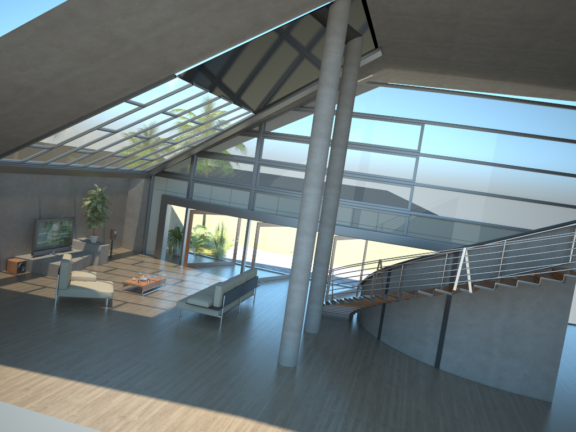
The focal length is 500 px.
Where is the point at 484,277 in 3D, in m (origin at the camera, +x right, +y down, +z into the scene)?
(3.96, 1.23, 10.07)

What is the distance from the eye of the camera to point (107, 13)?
691cm

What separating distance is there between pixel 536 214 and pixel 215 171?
33.1 ft

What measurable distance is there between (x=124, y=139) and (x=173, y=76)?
3567 mm

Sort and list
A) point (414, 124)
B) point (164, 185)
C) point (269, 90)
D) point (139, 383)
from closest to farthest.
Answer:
point (139, 383)
point (269, 90)
point (414, 124)
point (164, 185)

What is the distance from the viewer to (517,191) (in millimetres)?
14708

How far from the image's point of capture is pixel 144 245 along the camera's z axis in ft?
59.7

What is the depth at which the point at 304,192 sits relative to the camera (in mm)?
9351

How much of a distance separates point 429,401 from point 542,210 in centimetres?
841

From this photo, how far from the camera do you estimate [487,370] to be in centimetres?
1004

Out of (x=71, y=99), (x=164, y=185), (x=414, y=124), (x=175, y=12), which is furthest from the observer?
(x=164, y=185)

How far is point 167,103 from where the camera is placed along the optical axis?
11.2 m

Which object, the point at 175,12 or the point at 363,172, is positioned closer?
the point at 175,12

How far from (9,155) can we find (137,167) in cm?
519

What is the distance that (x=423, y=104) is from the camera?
14861 millimetres

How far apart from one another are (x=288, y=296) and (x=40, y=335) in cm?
470

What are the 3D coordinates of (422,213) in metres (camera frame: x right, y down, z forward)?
(4.05, -0.08, 15.01)

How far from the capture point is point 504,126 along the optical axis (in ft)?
48.0

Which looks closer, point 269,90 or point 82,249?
point 269,90

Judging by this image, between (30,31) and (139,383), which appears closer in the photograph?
(30,31)

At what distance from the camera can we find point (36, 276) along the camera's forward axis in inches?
521

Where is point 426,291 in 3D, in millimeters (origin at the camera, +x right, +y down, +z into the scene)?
(2708, 1467, 9744)

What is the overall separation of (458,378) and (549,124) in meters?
8.45
